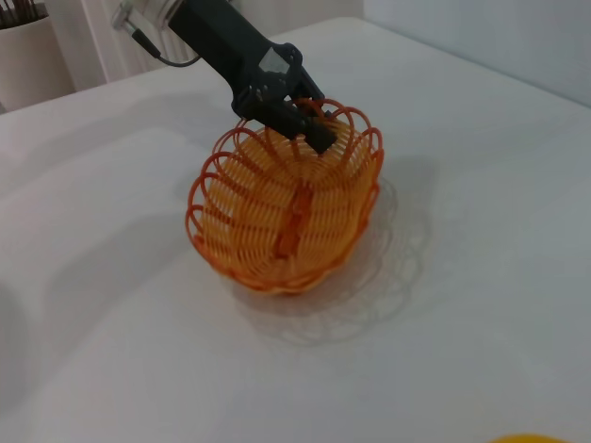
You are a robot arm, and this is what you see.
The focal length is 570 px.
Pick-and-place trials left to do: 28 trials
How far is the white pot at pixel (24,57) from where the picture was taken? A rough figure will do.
About 1767mm
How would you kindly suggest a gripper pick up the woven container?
Grip its rim gently.
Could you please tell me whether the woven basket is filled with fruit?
No, it's empty.
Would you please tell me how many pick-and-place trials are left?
28 trials
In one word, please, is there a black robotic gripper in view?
Yes
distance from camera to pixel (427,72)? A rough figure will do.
About 647mm
